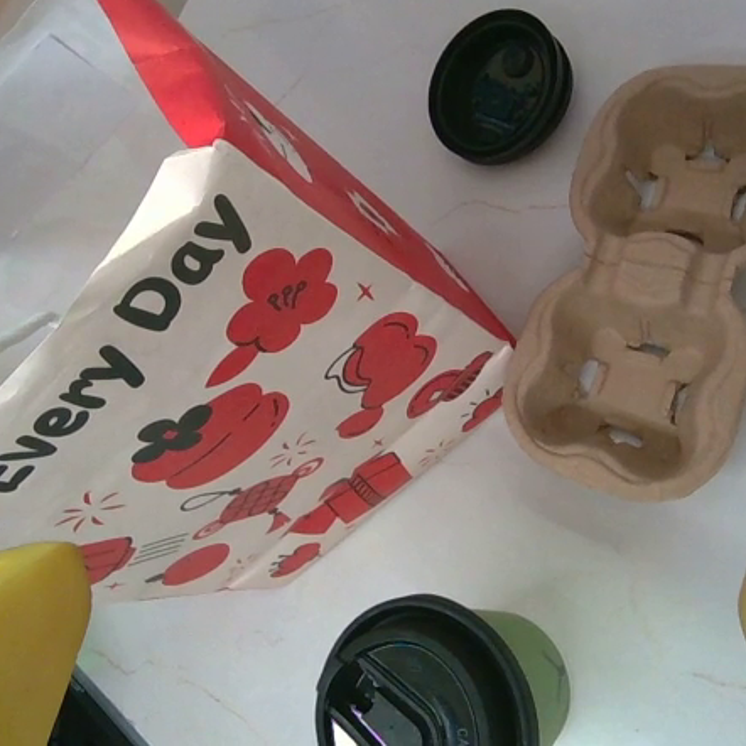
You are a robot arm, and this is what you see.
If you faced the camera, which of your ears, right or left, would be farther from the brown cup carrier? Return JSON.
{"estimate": "right"}
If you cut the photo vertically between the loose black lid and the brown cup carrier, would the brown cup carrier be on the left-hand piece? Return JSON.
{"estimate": "no"}
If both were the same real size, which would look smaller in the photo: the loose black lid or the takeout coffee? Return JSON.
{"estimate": "the loose black lid"}
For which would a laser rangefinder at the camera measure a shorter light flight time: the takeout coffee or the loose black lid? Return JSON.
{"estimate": "the takeout coffee"}
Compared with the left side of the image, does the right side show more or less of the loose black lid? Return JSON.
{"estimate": "more"}
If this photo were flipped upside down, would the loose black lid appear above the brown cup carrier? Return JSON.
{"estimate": "no"}
